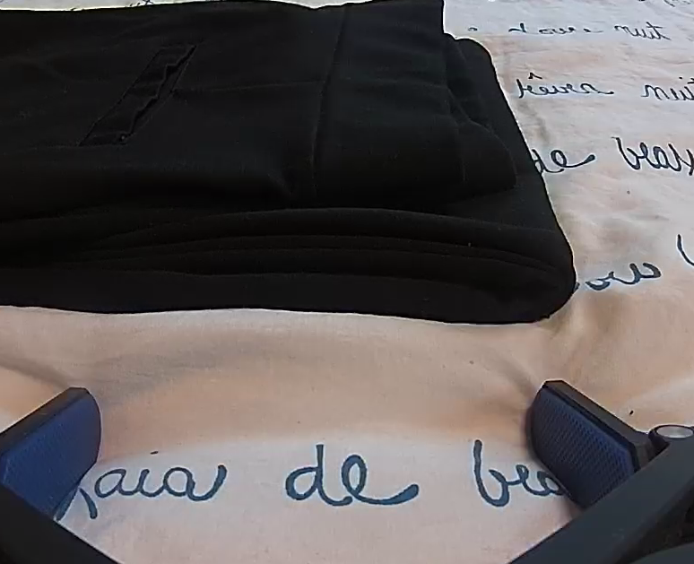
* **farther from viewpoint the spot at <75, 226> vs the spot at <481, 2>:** The spot at <481, 2>.
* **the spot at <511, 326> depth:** 158 millimetres.
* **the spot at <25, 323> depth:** 158 millimetres.
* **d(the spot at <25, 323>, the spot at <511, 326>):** 121 millimetres.
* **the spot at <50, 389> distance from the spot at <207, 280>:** 47 millimetres.
